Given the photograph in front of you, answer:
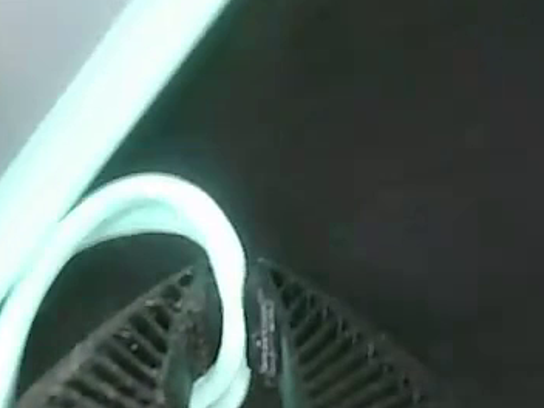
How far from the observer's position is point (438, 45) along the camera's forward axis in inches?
6.58

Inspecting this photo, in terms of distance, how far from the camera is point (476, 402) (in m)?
0.180

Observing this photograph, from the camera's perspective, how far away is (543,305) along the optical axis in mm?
181

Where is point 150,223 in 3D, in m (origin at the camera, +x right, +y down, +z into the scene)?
(-0.025, 0.004, 0.147)

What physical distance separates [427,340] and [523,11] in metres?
0.085

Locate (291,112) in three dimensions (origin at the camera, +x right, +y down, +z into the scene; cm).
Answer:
(0.4, -2.1, 16.2)

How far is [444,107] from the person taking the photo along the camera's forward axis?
0.556ft

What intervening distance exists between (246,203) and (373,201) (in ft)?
0.101

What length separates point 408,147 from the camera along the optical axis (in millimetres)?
169

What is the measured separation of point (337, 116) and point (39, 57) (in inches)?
2.64

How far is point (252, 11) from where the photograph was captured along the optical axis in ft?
0.521

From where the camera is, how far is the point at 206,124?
0.522ft

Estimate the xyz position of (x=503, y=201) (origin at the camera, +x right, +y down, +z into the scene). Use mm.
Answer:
(58, -1, 176)

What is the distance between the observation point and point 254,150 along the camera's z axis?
161 mm

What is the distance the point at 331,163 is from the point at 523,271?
5.9cm

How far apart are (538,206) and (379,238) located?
0.144 ft

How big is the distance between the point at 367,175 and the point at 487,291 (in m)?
0.044

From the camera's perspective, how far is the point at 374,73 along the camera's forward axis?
0.540ft
